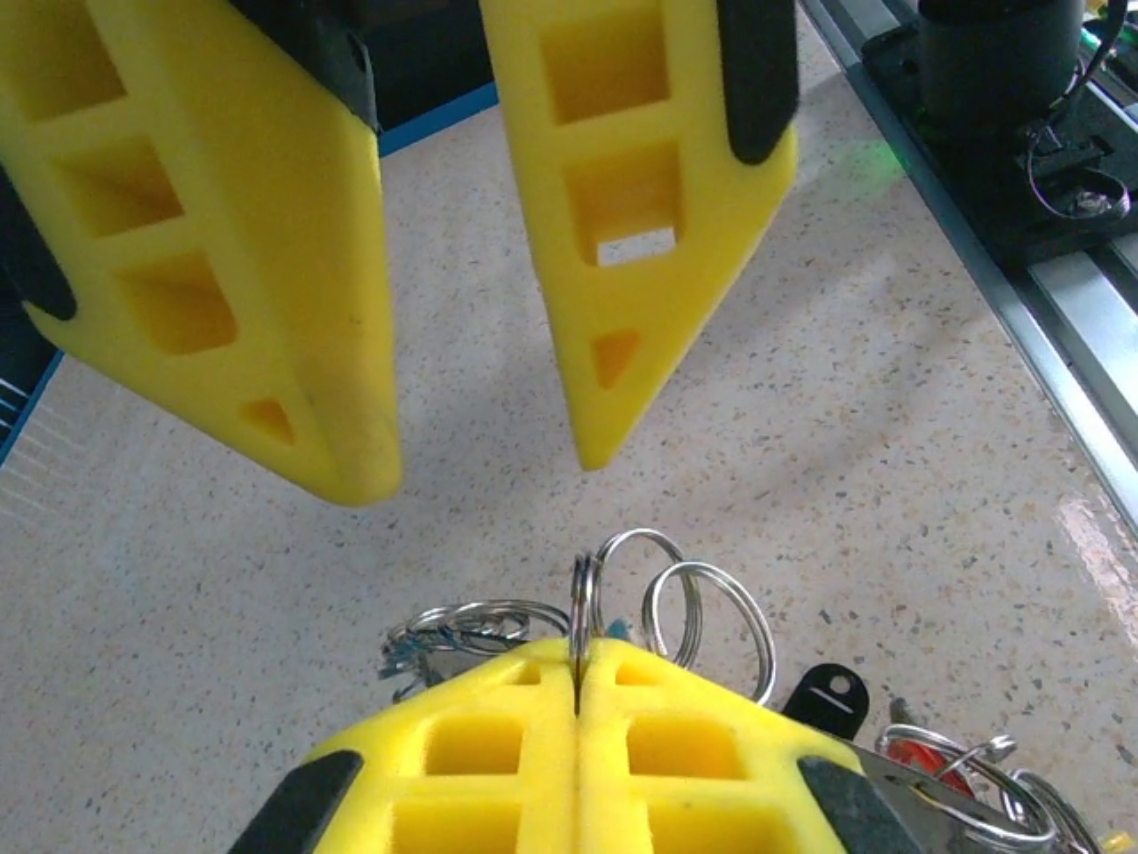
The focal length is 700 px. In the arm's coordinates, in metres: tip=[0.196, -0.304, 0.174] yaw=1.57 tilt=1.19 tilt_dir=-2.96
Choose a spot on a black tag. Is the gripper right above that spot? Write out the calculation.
Black tag: pixel (827, 692)
Where the gripper would land: (795, 847)
Gap right in the image ≈ 0.019 m
Gap up in the image ≈ 0.042 m
Image right, in the arm's axes = (cos(yaw), sin(yaw)) = (cos(1.57), sin(1.57)) = (0.001, 1.000)
Image up, in the arm's axes = (-sin(yaw), cos(yaw)) = (-1.000, 0.001)
Move = gap right · image right + gap up · image up = 0.019 · (0.001, 1.000) + 0.042 · (-1.000, 0.001) = (-0.042, 0.019) m
Goal = tip + move = (0.196, -0.304) + (-0.042, 0.019) = (0.154, -0.285) m
Length of the move = √((-0.042)² + 0.019²) = 0.046 m
Lined up (within 0.02 m)? 0.046 ≥ 0.02, so no
